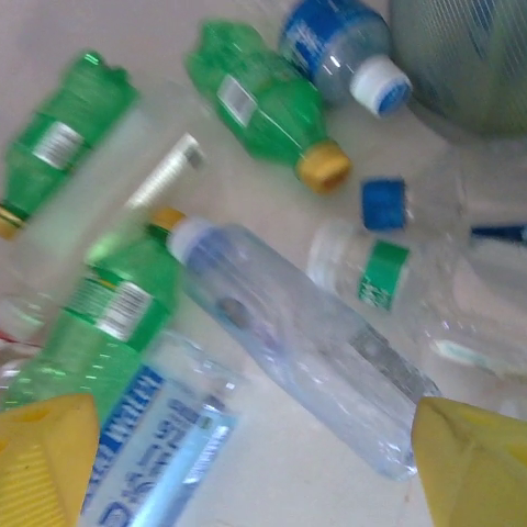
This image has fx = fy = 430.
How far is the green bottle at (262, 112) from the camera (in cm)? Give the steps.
Real size ≈ 5.5 cm
Edge pixels: (237, 138), (300, 75)
Size in the image = √((300 - 237)² + (138 - 75)²) = 89 px
Depth = focal length · real size / size in the image = 430 · 5.5 / 89 = 26.6 cm
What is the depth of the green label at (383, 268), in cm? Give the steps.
Real size ≈ 3.2 cm
Edge pixels: (371, 305), (392, 244)
Size in the image = √((392 - 371)² + (305 - 244)²) = 65 px
Depth = focal length · real size / size in the image = 430 · 3.2 / 65 = 21.2 cm
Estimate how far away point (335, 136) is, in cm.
30.7
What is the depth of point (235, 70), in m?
0.28
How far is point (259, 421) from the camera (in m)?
0.25
